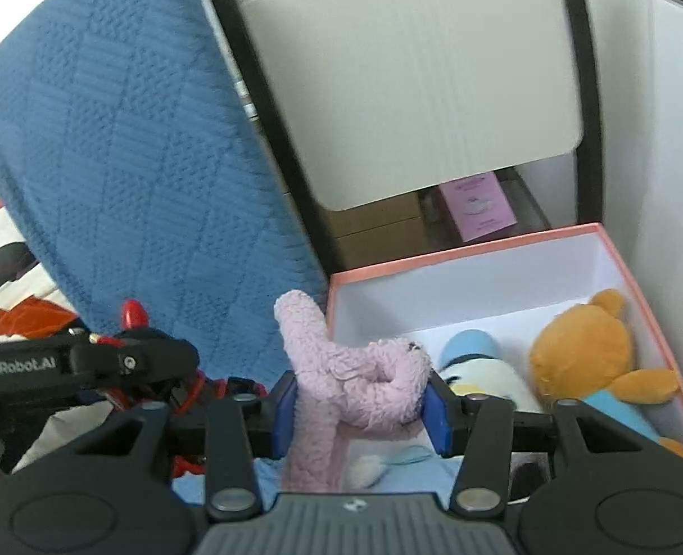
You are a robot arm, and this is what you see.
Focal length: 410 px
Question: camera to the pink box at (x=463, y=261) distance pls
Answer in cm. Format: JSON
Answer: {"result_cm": 41.5}

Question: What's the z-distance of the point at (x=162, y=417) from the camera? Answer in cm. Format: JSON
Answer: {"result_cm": 8.2}

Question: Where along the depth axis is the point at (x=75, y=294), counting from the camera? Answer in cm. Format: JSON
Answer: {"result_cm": 46.1}

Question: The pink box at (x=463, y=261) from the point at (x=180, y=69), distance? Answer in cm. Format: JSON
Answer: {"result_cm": 32.0}

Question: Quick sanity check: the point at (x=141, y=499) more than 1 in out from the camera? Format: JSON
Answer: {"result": true}

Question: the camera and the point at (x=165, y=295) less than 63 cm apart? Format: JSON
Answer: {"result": true}

